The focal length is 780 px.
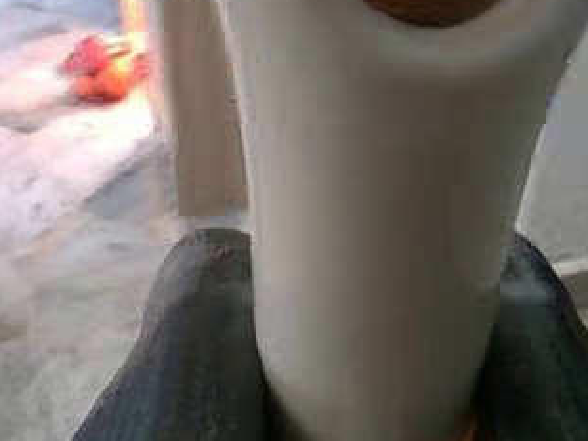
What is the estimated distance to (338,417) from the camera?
63 millimetres

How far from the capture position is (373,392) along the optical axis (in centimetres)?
6.2

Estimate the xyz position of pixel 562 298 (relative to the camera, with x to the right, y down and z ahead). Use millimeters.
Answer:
(28, 8, 80)

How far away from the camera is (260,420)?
0.063m

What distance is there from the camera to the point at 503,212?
62mm

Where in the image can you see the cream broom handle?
(392, 138)

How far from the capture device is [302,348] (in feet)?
0.201

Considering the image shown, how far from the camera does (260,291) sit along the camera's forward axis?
0.062m

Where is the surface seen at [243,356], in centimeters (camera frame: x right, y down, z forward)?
(-0.4, 1.2, 6.7)

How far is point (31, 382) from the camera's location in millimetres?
1146

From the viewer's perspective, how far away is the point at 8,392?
1.132 m
